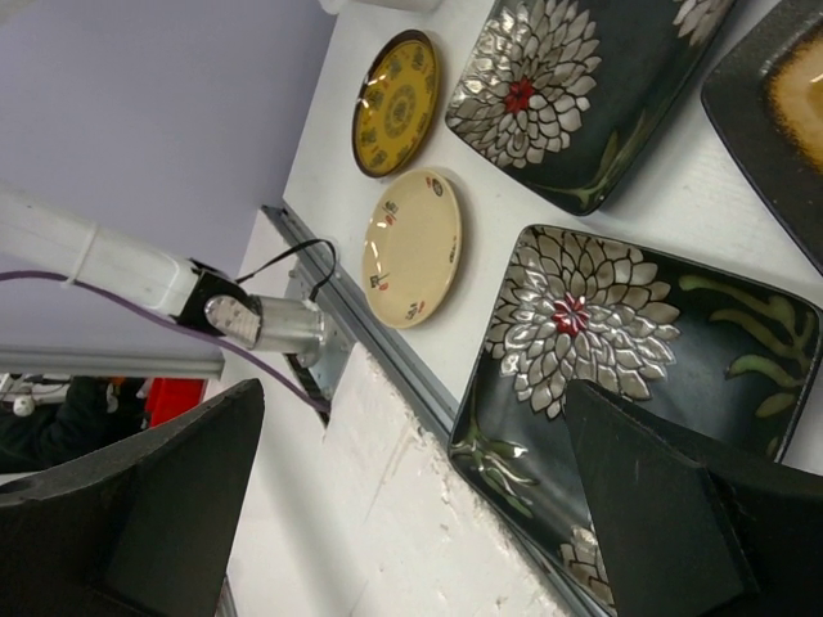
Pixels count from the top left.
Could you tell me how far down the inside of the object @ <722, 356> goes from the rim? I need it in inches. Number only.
0.7
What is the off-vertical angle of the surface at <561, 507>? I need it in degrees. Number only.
72
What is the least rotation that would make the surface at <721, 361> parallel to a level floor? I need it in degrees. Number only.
7
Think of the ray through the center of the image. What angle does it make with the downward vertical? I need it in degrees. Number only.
53
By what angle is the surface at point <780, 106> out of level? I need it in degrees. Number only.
29
